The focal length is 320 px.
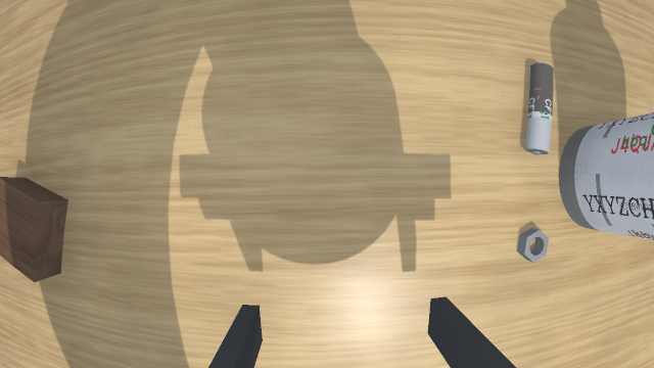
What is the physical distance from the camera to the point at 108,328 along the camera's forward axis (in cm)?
16.2

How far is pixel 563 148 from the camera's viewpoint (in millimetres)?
157

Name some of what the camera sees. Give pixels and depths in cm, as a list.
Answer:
- battery (540, 109): 14.4 cm
- nut (538, 247): 15.4 cm
- block (32, 227): 13.5 cm

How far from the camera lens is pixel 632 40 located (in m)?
0.155

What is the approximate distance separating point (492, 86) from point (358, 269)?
0.402ft

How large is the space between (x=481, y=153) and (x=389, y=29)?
0.082 meters

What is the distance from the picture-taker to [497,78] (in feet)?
0.516

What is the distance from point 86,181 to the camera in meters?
0.161

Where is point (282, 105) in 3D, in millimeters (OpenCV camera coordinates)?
(-22, -39, 159)

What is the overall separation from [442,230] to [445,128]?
53 millimetres

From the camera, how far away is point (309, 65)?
0.159 metres

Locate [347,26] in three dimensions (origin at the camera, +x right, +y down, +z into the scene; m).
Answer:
(0.011, -0.084, 0.158)

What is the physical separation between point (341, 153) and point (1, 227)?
0.747 feet

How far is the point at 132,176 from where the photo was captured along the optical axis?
6.32 inches

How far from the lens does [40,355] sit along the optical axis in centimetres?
16.4
